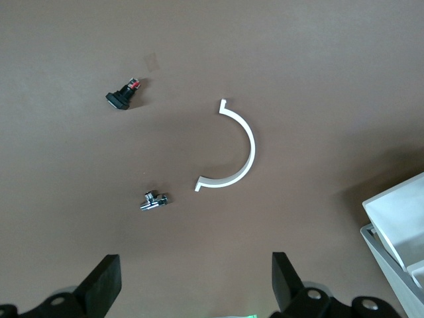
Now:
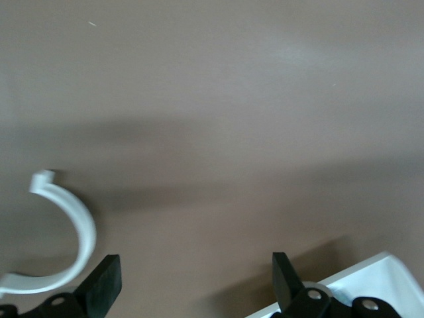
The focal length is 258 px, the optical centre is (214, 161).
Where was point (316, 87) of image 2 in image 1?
out of view
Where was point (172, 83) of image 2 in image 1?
[311, 17]
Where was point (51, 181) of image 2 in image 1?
[225, 107]
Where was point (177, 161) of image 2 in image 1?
[315, 81]
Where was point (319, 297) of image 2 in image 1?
on the gripper
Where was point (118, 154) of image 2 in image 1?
[271, 81]
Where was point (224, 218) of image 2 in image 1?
[353, 124]
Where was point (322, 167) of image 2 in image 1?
out of view
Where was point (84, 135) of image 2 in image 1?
[247, 69]
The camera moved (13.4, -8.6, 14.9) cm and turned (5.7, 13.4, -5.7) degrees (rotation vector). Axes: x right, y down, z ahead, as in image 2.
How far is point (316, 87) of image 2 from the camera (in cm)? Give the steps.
Match in image 1: out of view, so can't triangulate
Depth ≈ 36.1 cm
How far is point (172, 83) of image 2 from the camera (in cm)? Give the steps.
Match in image 1: (311, 17)
Lens distortion: small
With the camera's turn undone = (311, 17) rotated by (-5.7, -13.4, 5.7) degrees = (255, 63)
Shift in x = 255 − 172 = 83 px
Pixels from centre = 255 − 214 = 41 px
Depth = (focal length × move right − pixels from centre × move ahead) ÷ shift = (258 × 13.4 − 41 × 14.9) ÷ 83 = (3457.2 − 610.9) ÷ 83 = 2846.3 ÷ 83 = 34.3 cm
